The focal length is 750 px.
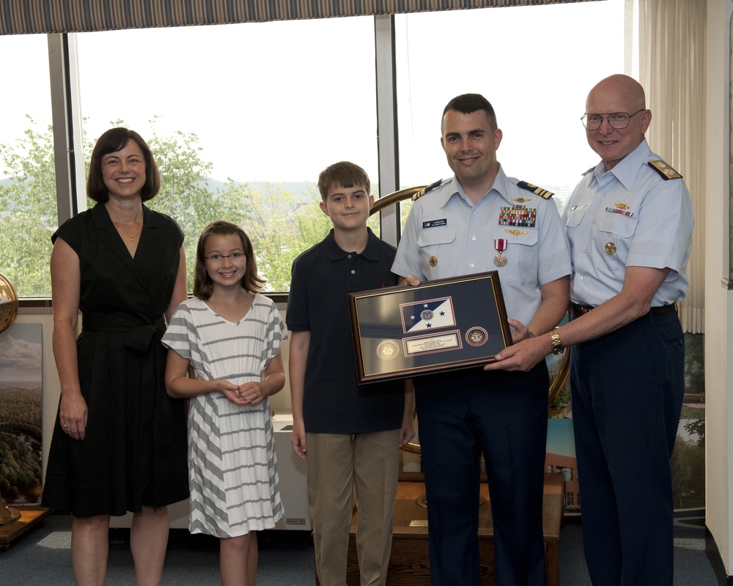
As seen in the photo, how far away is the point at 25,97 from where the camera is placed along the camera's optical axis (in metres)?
3.74

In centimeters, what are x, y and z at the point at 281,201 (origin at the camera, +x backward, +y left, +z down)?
(-362, 41, -44)

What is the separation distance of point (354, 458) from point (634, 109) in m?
1.31

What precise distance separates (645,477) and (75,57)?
322 centimetres

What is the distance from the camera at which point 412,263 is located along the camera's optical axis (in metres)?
2.24

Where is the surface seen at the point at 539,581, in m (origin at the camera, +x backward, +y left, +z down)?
(-2.10, -0.48, 0.81)

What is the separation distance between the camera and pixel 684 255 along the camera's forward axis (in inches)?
79.6

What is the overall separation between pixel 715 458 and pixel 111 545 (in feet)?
8.48

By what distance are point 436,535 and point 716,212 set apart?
163 cm

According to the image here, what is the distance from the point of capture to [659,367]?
78.5 inches

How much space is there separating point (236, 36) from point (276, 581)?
8.04 feet

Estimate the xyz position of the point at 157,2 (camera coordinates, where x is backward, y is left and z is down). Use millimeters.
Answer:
(-3420, 955, -1326)

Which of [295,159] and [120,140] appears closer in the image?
[120,140]

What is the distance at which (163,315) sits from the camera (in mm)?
2479

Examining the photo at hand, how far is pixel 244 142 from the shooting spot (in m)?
3.61

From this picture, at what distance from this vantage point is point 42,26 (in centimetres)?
350

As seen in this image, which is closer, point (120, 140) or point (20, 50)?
point (120, 140)

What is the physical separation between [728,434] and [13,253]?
3356mm

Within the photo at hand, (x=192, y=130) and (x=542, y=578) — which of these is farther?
(x=192, y=130)

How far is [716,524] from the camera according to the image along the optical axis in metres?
2.86

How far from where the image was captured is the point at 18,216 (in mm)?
3783
